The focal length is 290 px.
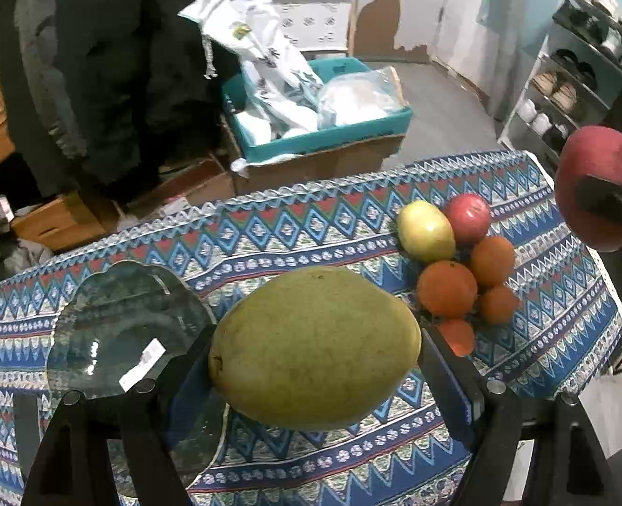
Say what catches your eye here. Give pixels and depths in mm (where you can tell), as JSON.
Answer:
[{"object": "counter", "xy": [273, 457], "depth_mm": 200}, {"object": "red apple", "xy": [469, 218], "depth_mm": 308}, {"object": "white sticker", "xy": [141, 363], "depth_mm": 258}, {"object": "yellow-green apple", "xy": [425, 230], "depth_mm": 296}, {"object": "large green mango", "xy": [315, 346], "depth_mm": 74}, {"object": "clear glass plate", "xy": [125, 323]}]

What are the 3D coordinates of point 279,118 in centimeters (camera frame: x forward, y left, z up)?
(50.2, 6.2, 25.6)

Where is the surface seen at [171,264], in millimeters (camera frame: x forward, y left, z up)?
(313, 168, -14)

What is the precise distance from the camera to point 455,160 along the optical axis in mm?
401

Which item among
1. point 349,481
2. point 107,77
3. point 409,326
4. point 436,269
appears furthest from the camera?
point 107,77

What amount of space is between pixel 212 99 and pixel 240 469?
1.966 feet

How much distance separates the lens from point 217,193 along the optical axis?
68.2 centimetres

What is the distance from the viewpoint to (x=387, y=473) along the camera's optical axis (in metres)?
0.202

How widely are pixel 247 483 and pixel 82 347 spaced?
0.790ft

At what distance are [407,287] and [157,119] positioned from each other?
56.7 cm

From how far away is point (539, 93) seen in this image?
2.456 ft

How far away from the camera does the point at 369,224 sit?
350 millimetres

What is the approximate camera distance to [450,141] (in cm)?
104.5

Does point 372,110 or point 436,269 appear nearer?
point 436,269

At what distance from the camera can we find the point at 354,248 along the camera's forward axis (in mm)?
335

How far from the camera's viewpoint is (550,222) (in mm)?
366

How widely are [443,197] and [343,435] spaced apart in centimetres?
33.5

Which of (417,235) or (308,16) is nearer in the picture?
(417,235)
